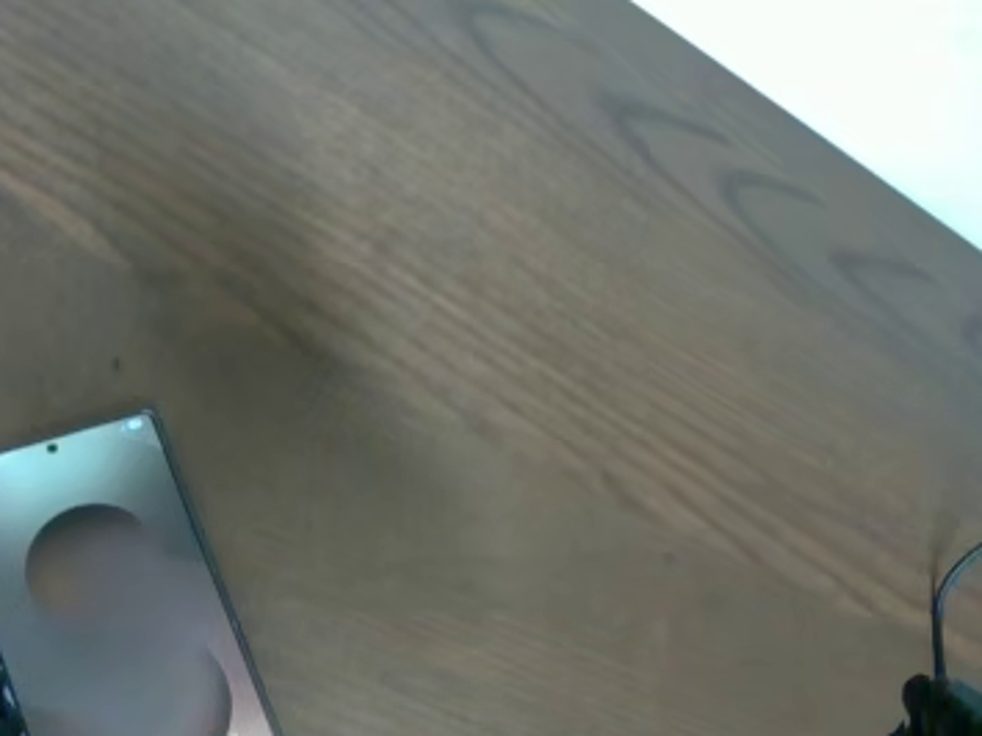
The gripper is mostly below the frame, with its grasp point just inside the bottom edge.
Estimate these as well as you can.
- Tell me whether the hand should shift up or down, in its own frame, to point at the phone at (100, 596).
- Down.
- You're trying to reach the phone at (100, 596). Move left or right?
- Left.
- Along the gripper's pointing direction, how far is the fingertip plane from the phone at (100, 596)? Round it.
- ~7 in.
